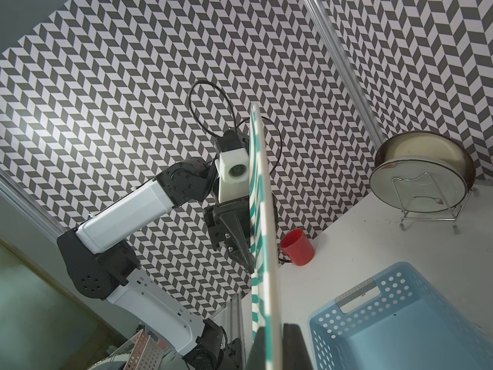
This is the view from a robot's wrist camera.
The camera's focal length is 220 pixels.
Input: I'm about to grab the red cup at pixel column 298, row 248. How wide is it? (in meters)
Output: 0.103m
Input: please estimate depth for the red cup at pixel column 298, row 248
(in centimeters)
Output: 65.5cm
